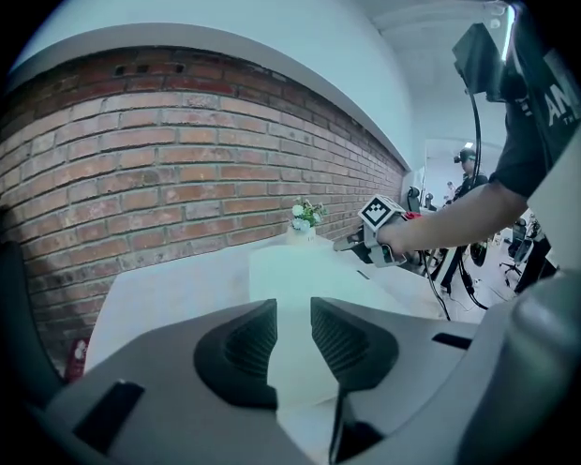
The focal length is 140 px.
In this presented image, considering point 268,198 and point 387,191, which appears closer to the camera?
point 268,198

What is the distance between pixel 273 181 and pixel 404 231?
1.552ft

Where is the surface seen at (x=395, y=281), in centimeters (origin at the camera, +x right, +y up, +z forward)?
(30.3, -14.2, 34.0)

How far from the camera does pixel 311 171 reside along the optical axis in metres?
0.659

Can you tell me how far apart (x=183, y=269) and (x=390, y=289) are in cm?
58.9

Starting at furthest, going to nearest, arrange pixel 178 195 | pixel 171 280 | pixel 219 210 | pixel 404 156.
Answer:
pixel 404 156 > pixel 219 210 > pixel 178 195 > pixel 171 280

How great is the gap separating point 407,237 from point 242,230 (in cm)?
50.6

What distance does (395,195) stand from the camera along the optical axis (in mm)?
1867

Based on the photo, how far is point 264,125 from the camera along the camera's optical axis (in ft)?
1.480

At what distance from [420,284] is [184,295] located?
2.095 ft

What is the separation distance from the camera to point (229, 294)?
30.3 cm

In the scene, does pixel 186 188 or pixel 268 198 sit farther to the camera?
pixel 268 198

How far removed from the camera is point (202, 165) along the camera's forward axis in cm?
37.4

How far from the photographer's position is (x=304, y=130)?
563 mm

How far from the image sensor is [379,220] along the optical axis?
0.910 feet

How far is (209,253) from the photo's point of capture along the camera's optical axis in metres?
0.454

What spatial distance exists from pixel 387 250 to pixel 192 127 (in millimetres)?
626

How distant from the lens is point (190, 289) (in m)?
0.297

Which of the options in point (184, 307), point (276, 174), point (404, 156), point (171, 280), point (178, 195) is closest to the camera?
point (184, 307)

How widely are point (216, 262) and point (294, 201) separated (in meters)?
0.416

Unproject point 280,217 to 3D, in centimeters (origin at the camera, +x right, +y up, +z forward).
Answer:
(-4.3, 6.8, 61.8)

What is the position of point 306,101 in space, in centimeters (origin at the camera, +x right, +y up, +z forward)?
(7.4, 60.8, 51.7)

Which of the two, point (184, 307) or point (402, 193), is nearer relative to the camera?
point (184, 307)
